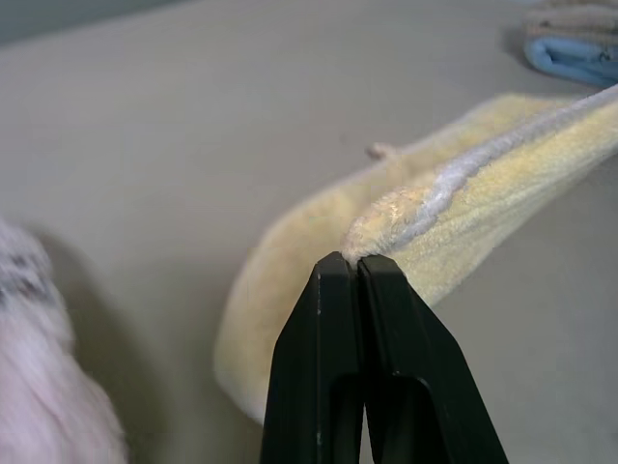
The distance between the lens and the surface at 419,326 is 67 millimetres.
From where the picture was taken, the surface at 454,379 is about 61 millimetres away.
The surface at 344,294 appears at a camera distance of 73 millimetres.
